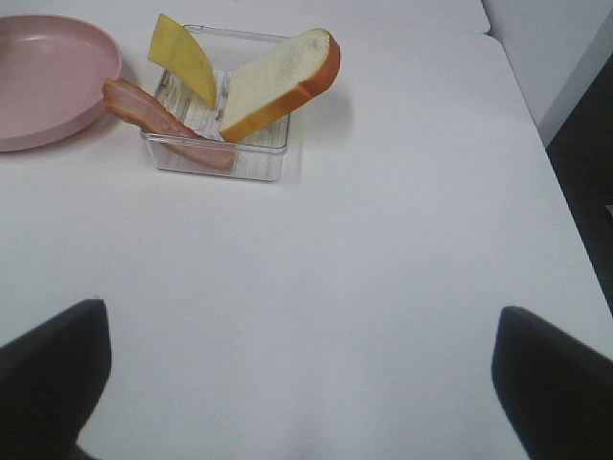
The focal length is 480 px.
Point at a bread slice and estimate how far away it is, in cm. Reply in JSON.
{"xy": [299, 69], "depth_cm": 44.4}
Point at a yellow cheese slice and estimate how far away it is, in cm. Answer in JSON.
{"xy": [175, 50], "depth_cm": 49.1}
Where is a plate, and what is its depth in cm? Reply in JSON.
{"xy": [58, 59], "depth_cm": 53.5}
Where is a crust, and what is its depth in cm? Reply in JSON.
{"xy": [322, 79], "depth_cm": 42.6}
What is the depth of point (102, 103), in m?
0.473
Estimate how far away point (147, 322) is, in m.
0.361
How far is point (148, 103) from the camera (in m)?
0.430
